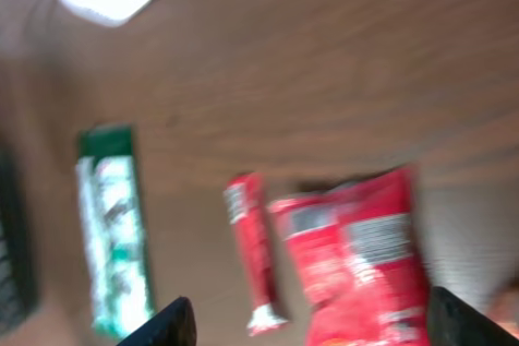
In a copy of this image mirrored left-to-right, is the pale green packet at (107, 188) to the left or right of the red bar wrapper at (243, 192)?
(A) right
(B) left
A
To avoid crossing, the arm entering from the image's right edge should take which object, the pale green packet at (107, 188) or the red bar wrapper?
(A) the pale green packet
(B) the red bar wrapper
B
